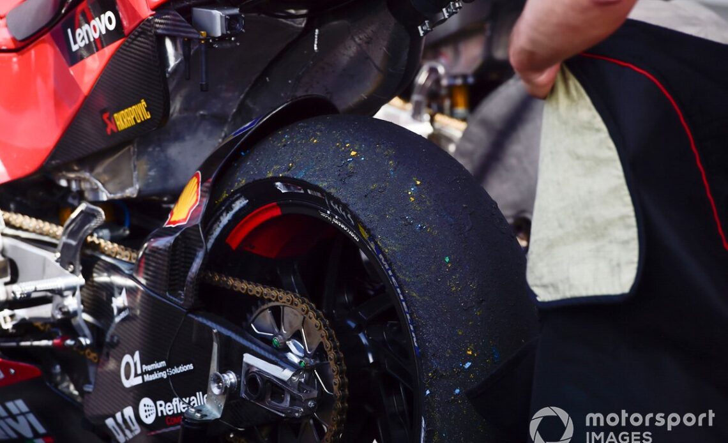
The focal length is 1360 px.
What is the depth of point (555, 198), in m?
1.283
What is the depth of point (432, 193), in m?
1.465
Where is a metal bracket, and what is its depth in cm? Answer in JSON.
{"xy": [214, 389], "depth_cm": 158.9}
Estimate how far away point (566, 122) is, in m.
1.280
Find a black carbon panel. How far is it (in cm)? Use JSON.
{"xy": [120, 100], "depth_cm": 172.3}
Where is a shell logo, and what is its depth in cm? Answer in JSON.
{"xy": [186, 202], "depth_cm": 166.6}
